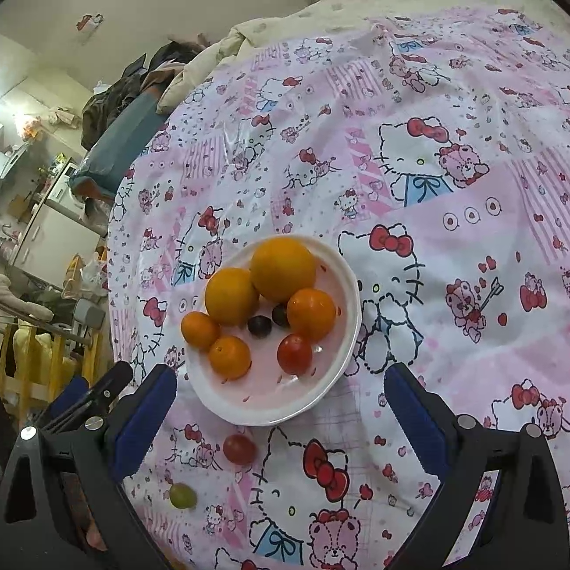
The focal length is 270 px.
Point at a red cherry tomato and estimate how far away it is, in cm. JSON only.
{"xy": [293, 354], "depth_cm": 22.1}
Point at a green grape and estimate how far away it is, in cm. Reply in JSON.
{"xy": [182, 496], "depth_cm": 22.3}
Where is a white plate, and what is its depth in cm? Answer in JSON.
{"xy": [333, 373], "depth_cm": 19.9}
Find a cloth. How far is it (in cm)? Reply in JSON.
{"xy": [489, 196], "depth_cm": 17.5}
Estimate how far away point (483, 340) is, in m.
0.167
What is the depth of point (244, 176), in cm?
39.2
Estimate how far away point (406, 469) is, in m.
0.144
